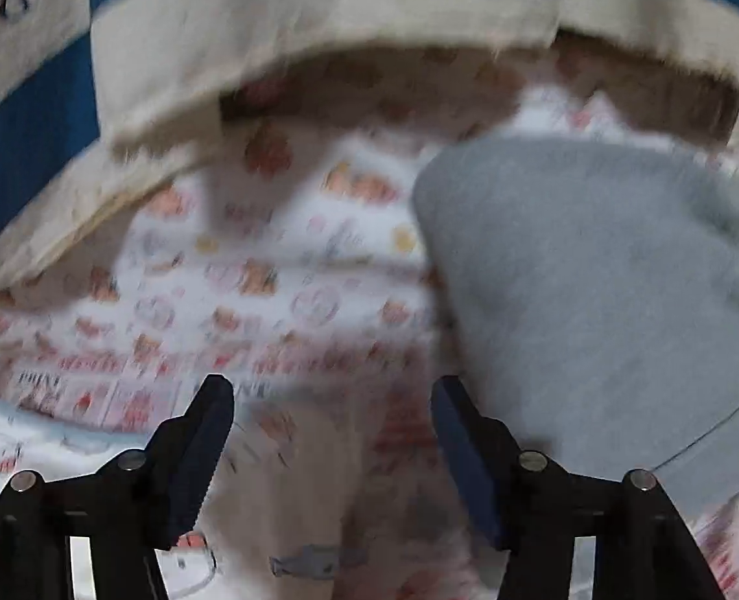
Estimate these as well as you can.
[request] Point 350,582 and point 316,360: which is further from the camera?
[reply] point 316,360
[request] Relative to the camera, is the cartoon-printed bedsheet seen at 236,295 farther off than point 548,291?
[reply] yes
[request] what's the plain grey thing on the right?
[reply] it looks like a piece of soft grey fabric, maybe a folded garment.
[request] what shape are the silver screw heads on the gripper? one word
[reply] round
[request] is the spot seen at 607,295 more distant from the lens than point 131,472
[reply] yes
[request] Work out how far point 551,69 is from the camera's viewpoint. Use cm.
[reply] 30 cm
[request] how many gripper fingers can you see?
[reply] two fingers
